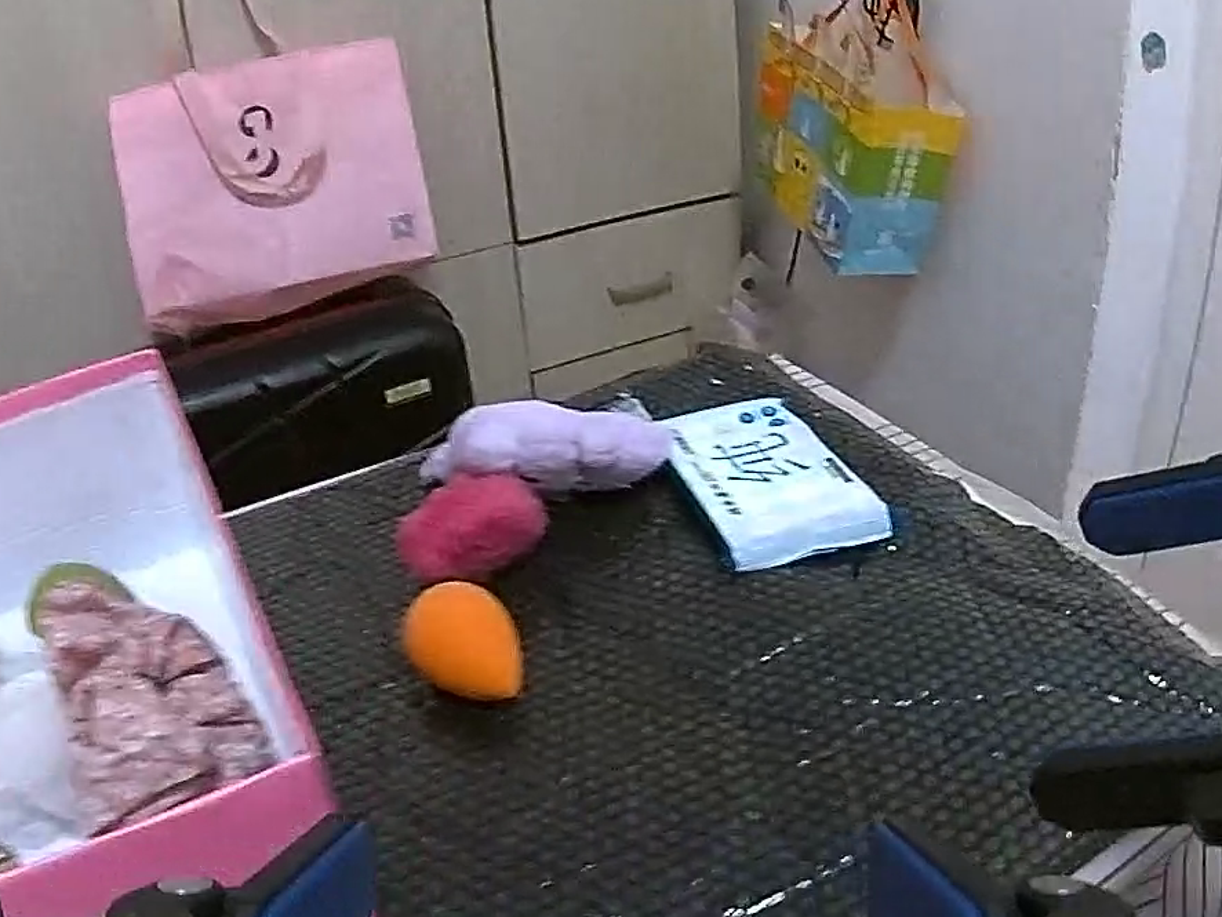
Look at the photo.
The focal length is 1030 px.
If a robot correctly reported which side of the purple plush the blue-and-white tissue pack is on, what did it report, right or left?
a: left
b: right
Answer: b
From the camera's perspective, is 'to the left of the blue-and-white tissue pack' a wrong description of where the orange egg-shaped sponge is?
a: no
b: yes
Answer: a
